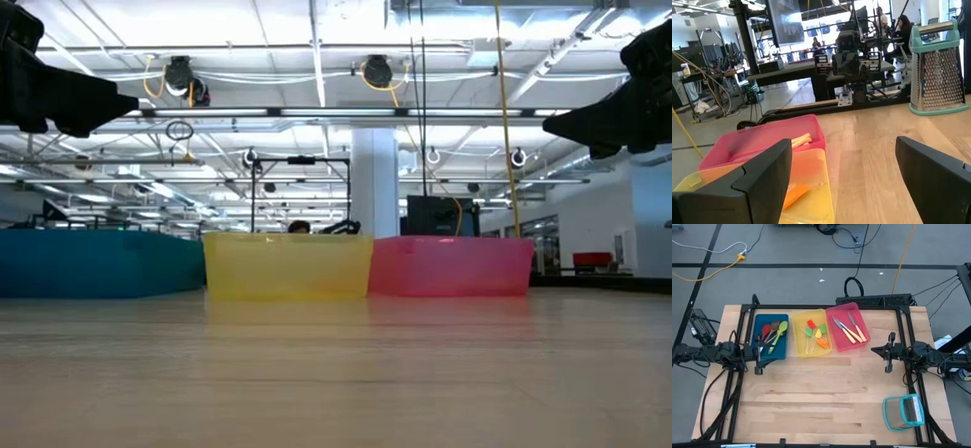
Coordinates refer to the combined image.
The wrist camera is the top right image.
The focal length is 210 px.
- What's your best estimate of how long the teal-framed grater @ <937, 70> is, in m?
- About 0.247 m.
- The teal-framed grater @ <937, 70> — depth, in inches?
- The teal-framed grater @ <937, 70> sits about 22.9 in away.
